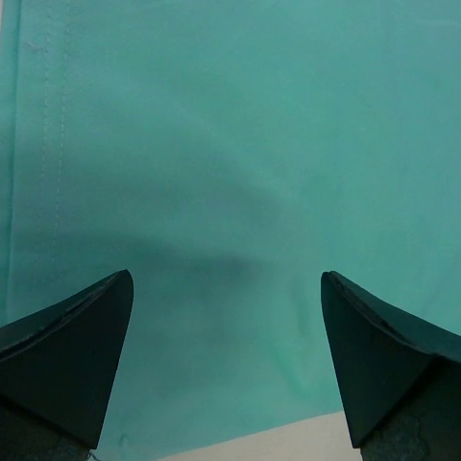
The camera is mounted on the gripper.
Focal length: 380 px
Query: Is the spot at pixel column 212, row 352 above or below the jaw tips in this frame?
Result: below
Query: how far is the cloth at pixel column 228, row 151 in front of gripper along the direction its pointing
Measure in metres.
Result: approximately 0.066 metres
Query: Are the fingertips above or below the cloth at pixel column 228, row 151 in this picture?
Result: below
